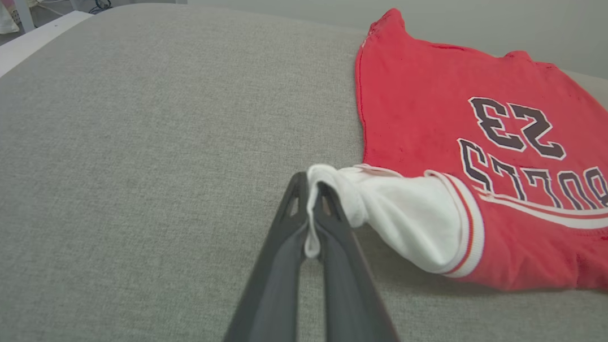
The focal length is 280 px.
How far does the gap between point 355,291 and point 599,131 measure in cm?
41.6

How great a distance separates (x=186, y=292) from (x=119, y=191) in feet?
0.279

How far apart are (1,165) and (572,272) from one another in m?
0.398

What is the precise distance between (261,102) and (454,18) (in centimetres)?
56.2

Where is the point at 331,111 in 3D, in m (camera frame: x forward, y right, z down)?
(0.258, 0.026, -0.057)

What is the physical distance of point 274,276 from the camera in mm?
63

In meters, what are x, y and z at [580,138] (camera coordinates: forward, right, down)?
(0.288, 0.296, -0.035)

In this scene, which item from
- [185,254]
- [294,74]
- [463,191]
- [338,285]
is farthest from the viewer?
[294,74]

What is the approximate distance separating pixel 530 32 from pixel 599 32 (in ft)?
0.492

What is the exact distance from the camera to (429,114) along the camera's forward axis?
269 millimetres

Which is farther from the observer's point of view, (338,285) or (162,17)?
(162,17)

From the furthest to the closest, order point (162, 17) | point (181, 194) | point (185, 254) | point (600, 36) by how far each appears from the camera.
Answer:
point (600, 36)
point (162, 17)
point (181, 194)
point (185, 254)

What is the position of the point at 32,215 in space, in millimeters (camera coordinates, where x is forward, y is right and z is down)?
(168, -175, 29)

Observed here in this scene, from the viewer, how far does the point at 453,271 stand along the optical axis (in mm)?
139

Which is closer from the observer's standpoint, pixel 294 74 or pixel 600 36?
pixel 294 74

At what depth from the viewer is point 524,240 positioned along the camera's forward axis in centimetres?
16.9

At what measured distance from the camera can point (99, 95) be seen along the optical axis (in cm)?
23.9

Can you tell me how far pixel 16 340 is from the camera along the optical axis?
13.5 centimetres

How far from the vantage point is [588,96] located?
0.358 meters

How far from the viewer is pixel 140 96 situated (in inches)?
9.51

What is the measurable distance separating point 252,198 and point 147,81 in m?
0.168

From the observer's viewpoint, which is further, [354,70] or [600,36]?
[600,36]

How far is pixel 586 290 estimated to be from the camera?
0.189 metres
